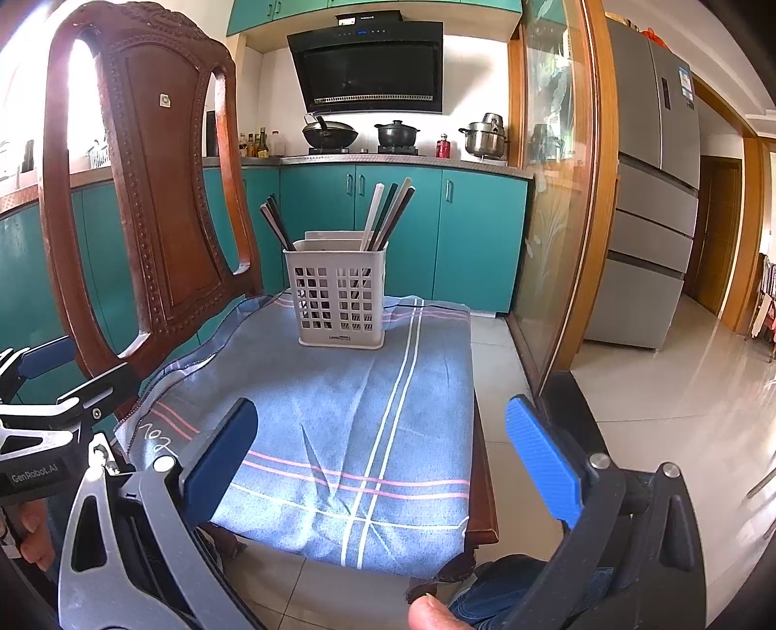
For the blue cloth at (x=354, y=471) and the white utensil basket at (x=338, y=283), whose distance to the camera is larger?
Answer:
white utensil basket
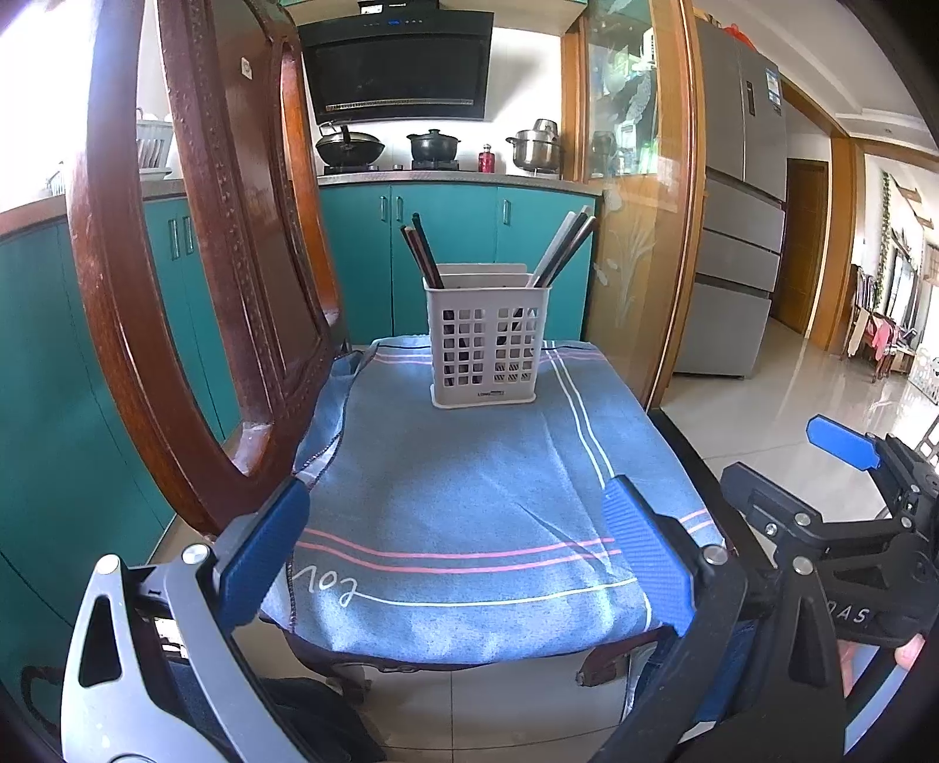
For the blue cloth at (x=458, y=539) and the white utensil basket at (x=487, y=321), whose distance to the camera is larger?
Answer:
white utensil basket
